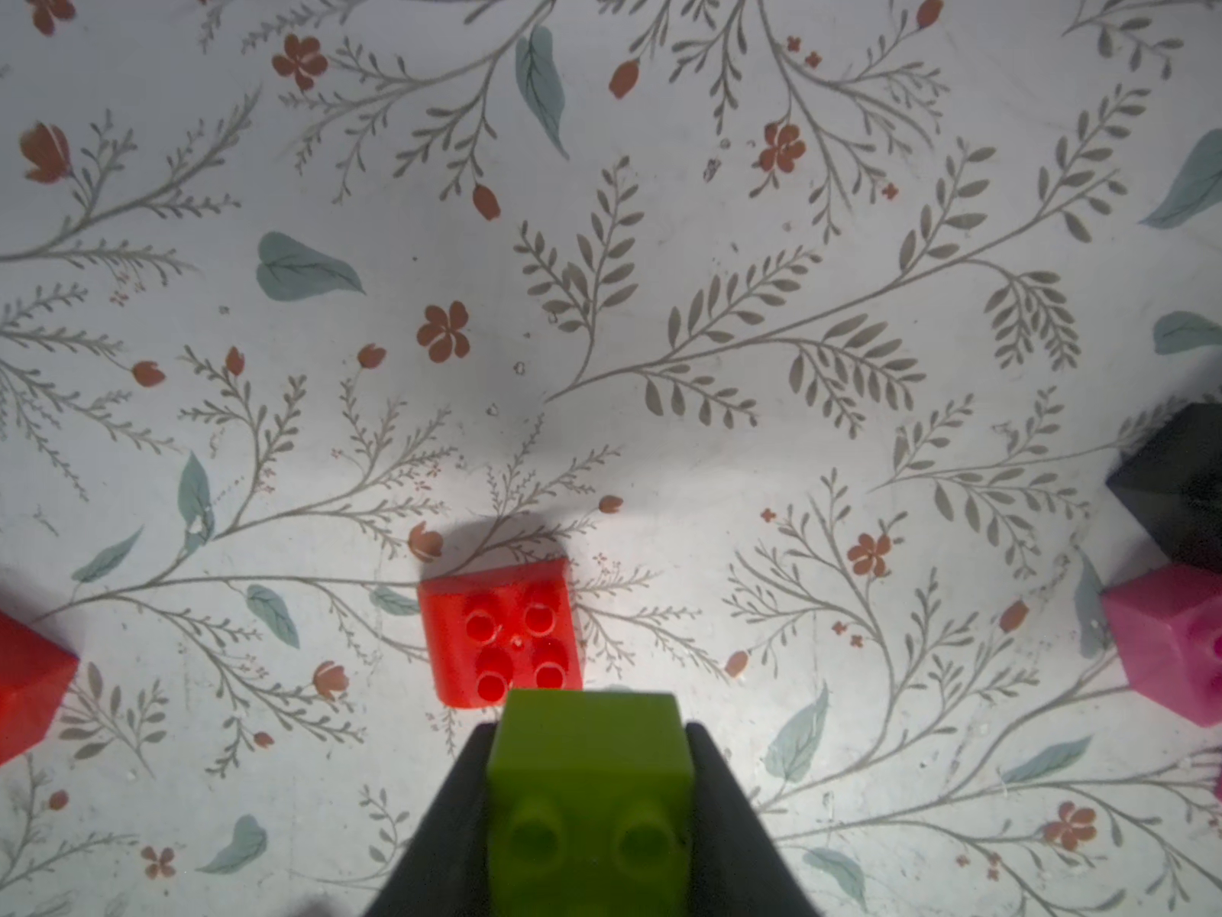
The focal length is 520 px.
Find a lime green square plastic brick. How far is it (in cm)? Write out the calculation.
Pixel: (588, 759)
Edges: (489, 803), (691, 803)
Apparent span = 691 - 489 = 202 px
True span ≈ 3.0 cm
Depth = focal length × true span / apparent span = 520 × 3.0 / 202 = 7.7 cm
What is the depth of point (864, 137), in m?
0.14
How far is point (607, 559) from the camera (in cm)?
16.0
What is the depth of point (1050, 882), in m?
0.17
